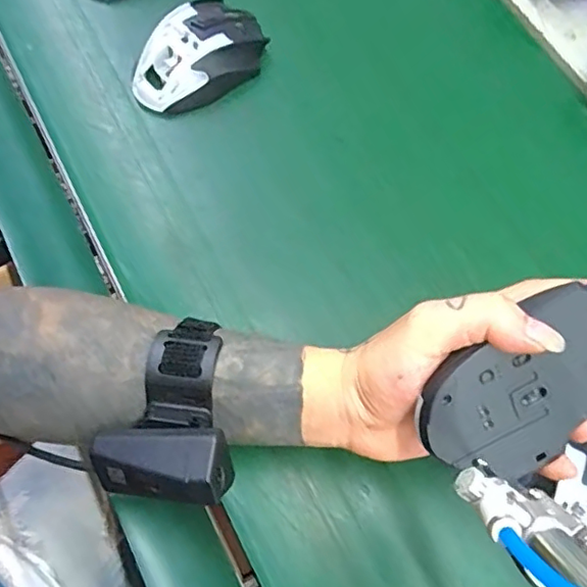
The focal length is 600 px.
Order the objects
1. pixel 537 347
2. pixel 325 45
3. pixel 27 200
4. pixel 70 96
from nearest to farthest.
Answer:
pixel 537 347 < pixel 27 200 < pixel 70 96 < pixel 325 45

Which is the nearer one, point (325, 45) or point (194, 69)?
point (194, 69)

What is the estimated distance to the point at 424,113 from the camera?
3.027 feet

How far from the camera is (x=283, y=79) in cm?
90.7

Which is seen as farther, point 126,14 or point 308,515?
point 126,14

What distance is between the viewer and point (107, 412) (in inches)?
12.30

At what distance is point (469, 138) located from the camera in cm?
89.6

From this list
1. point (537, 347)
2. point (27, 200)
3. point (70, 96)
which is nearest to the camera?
point (537, 347)

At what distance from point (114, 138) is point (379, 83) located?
0.537 m

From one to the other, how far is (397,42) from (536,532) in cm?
79.7

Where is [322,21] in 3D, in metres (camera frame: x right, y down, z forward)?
(0.037, -0.374, 0.865)

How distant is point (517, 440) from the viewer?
0.946 feet

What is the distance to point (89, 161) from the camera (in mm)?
454

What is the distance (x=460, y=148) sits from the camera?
0.905m

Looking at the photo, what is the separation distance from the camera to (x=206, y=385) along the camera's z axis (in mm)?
305

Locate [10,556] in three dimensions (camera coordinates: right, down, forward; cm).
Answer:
(-22.9, 21.4, 45.8)

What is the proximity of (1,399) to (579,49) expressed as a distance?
1.691ft

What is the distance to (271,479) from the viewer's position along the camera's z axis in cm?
36.2

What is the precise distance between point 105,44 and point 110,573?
45.2 cm

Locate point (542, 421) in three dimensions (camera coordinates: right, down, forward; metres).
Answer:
(0.118, 0.062, 0.289)

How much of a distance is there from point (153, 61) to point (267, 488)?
337 mm

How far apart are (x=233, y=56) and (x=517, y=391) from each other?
0.338m

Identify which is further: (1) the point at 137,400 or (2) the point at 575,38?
(2) the point at 575,38
